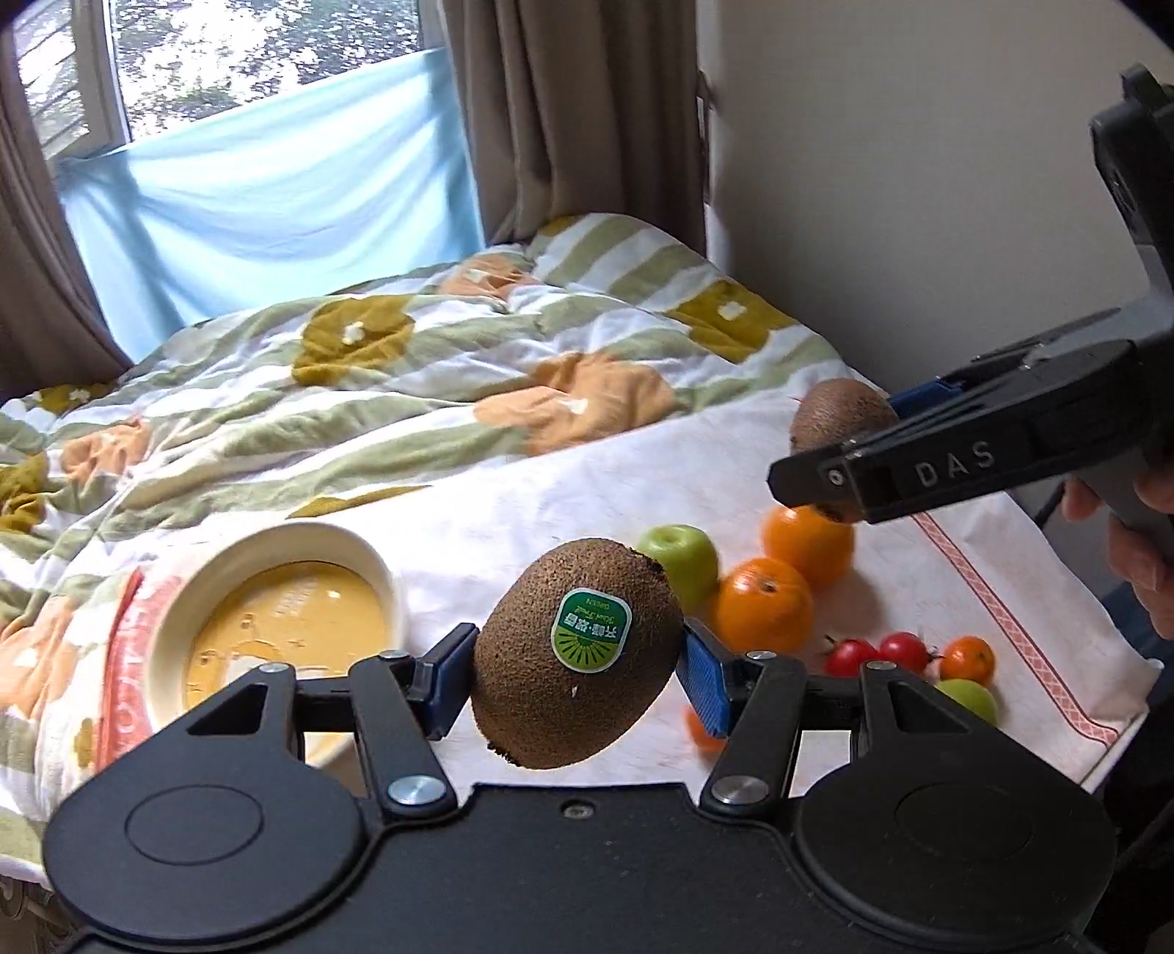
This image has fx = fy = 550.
[request] Do you think the stickered kiwi at (577, 654) or the small tangerine at (970, 657) is closer to the camera?
[reply] stickered kiwi
[request] Which one's nearer, the white cloth at (528, 500) or the green apple at (679, 555)?
[reply] green apple
[request] Ignore everything else; how wide is the stickered kiwi at (577, 654)? Report lengths in centimeters. No need to be exact. Just the number.
[reply] 6
[request] If I'm looking through this camera, how far away is the yellow duck bowl at (220, 585)? Report lengths in centimeters. No need to be exact. Just the number.
[reply] 33
